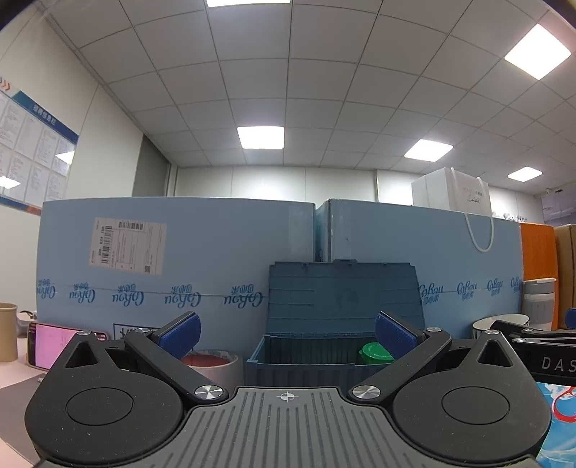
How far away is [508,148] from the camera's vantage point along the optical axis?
266.1cm

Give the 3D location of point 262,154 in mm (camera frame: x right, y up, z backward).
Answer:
(-377, 1379, -3740)

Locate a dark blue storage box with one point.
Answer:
(306, 360)

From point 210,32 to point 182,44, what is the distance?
0.265 meters

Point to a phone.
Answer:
[50, 342]

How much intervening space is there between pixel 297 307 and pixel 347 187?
13.230 feet

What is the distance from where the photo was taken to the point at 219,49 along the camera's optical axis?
1655 mm

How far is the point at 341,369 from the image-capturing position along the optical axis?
0.199 metres

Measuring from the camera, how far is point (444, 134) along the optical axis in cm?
275.8

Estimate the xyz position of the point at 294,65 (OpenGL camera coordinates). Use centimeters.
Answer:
(4.9, 154.9, -189.2)

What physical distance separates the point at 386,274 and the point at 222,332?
23.6 centimetres

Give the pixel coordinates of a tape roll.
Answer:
[216, 363]

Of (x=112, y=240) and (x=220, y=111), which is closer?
(x=112, y=240)

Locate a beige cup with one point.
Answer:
(7,331)

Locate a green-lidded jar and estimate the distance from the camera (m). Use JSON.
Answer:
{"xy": [374, 351], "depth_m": 0.272}

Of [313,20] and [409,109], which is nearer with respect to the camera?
[313,20]

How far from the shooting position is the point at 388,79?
1.958m

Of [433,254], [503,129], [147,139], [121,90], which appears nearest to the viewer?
[433,254]

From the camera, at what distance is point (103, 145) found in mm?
2082

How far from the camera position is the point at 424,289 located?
14.56 inches

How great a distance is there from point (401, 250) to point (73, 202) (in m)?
0.514

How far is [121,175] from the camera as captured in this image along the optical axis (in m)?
2.531
